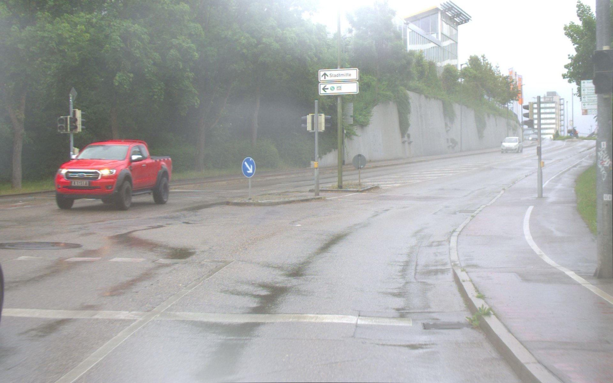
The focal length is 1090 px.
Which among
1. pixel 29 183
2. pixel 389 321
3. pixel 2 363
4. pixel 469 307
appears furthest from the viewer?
pixel 29 183

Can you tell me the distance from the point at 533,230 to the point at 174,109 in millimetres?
27185

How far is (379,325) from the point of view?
34.9ft

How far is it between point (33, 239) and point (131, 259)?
4.62m

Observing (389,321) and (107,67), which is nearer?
(389,321)

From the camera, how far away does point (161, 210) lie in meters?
31.3

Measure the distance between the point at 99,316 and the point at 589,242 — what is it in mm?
11797

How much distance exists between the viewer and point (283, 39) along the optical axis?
50.6 meters

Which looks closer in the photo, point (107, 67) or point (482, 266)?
point (482, 266)

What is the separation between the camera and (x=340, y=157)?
69435mm

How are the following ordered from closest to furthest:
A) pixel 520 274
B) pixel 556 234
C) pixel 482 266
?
1. pixel 520 274
2. pixel 482 266
3. pixel 556 234

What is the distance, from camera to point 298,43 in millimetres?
49929

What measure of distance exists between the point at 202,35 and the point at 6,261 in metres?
30.4

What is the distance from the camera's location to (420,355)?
29.8 feet

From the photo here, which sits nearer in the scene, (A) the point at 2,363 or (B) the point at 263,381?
(B) the point at 263,381

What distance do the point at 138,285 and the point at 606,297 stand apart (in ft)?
19.0

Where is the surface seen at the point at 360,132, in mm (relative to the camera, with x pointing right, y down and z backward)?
(3751, -3642, -73352)

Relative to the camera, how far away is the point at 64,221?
2657cm

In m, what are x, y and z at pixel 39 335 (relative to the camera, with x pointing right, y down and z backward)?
(-2.36, 1.31, -9.71)

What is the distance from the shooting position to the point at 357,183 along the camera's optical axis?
4382cm

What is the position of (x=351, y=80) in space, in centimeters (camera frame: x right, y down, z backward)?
(174, -398, -4086)

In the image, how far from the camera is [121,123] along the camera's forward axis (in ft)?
156

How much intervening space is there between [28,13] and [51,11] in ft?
4.46
